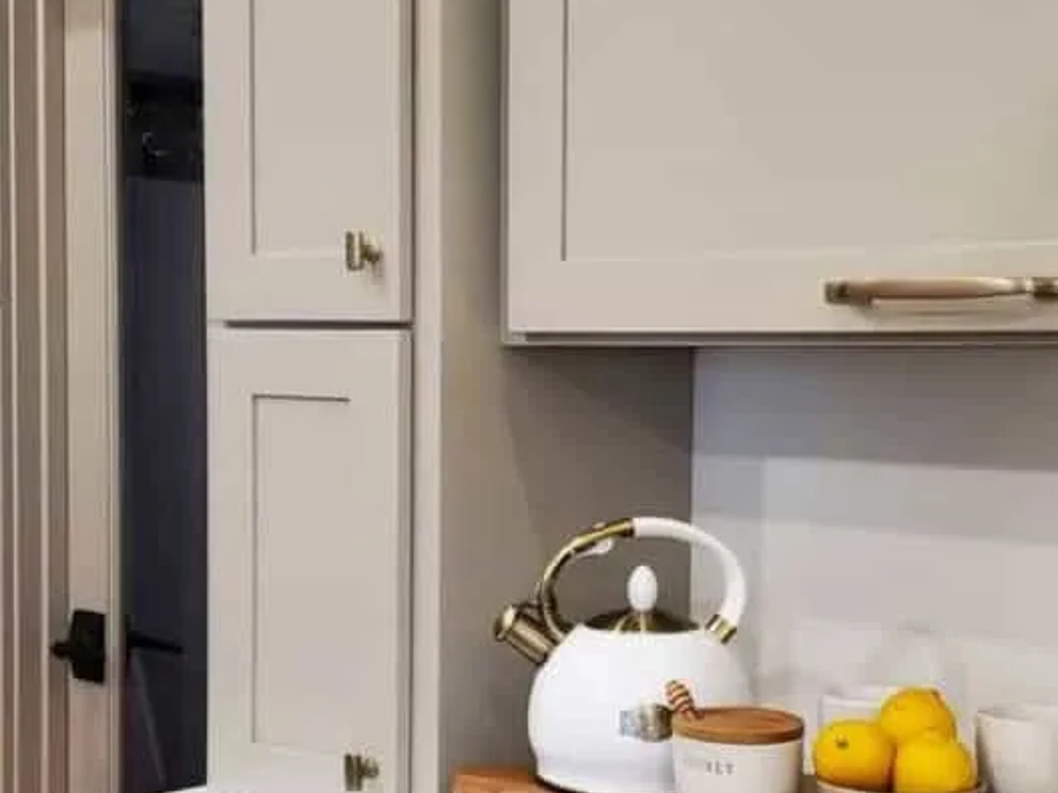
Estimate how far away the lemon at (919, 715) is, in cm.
148.9
